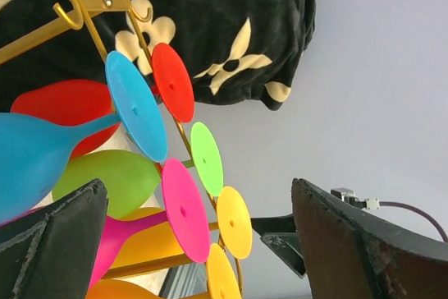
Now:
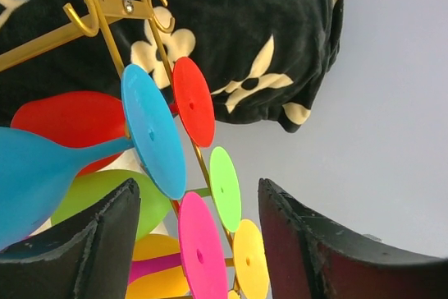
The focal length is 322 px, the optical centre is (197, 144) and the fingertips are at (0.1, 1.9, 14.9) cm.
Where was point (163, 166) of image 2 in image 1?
[146, 135]
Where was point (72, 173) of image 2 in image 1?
[71, 147]
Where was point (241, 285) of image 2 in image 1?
[225, 242]
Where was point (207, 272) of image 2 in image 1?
[190, 225]
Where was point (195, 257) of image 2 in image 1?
[179, 212]
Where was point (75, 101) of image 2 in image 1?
[66, 89]
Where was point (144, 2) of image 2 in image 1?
out of view
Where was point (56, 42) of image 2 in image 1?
[45, 36]
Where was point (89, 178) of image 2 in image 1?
[85, 158]
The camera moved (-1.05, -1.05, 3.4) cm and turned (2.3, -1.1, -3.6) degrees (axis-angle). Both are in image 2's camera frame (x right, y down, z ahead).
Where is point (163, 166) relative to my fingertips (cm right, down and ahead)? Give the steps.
Match in image 1: (146, 135)
Lens distortion: small
Corrected for the turn = (146, 135) rotated by (-2.3, 1.1, 3.6) degrees = (153, 145)
Shift in y = 145 - 166 = -21 px
Pixels from centre = 145 - 144 = 1 px
Depth = (focal length * move down - pixels from centre * move ahead) / shift = (322 * (-1.05) - 1 * 3.4) / (-21) = (-338.1 - 3.4) / (-21) = -341.5 / (-21) = 16.3 cm
Right of the camera = (x - centre x) * depth / focal length = (163 - 197) * 16.3 / 322 = -1.7 cm
Down from the camera = (y - centre y) * depth / focal length = (166 - 144) * 16.3 / 322 = 1.1 cm
From the fingertips = (right, down, depth) - fingertips = (-1.7, 1.1, 16.3) - (0.1, 1.9, 14.9) = (-1.8, -0.8, 1.4) cm
Would the fingertips close on that exact spot? maybe
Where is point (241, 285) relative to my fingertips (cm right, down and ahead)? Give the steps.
Match in image 1: (225, 242)
Lens distortion: small
Corrected for the turn = (225, 242) rotated by (-2.3, 1.1, 3.6) degrees = (225, 258)
Shift in y = 258 - 285 = -27 px
Pixels from centre = 258 - 144 = 114 px
Depth = (focal length * move down - pixels from centre * move ahead) / shift = (322 * (-1.05) - 114 * 3.4) / (-27) = (-338.1 - 387.6) / (-27) = -725.7 / (-27) = 26.9 cm
Right of the camera ≈ 3.8 cm
Down from the camera ≈ 11.9 cm
From the fingertips = (right, down, depth) - fingertips = (3.8, 11.9, 26.9) - (0.1, 1.9, 14.9) = (3.7, 10.0, 12.0) cm
Would the fingertips close on that exact spot? no
